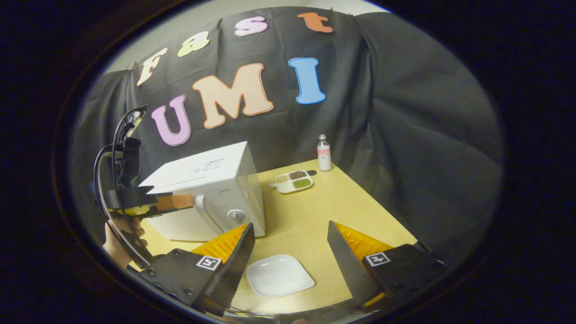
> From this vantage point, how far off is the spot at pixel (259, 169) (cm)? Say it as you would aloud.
Seventy-eight centimetres.
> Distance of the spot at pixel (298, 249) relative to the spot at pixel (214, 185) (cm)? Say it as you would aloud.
Twenty-seven centimetres.
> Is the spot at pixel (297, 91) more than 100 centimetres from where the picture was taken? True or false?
False.
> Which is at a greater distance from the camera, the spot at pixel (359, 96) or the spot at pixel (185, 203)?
The spot at pixel (359, 96).
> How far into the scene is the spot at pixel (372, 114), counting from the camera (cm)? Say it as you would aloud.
Sixty-eight centimetres.
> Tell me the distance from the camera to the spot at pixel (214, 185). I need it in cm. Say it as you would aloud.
Twenty-seven centimetres.
